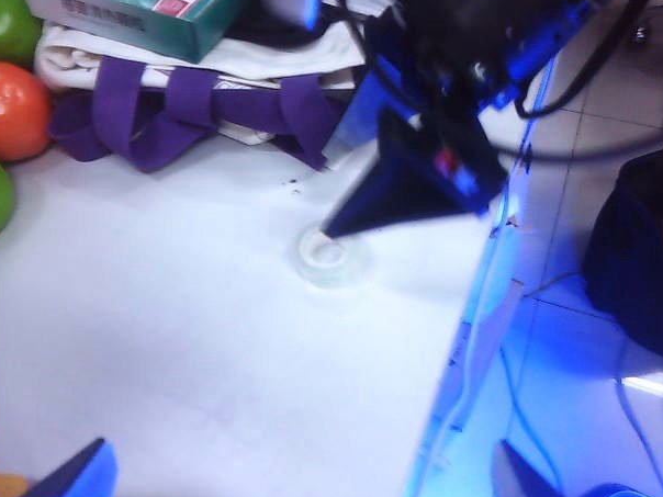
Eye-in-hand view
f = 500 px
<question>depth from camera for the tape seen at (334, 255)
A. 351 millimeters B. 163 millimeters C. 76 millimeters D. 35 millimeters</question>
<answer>A. 351 millimeters</answer>
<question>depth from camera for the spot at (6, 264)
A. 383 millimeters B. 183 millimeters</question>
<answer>A. 383 millimeters</answer>
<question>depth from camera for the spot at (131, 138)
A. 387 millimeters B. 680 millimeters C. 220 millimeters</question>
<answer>A. 387 millimeters</answer>
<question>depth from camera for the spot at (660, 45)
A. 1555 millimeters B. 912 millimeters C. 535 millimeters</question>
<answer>A. 1555 millimeters</answer>
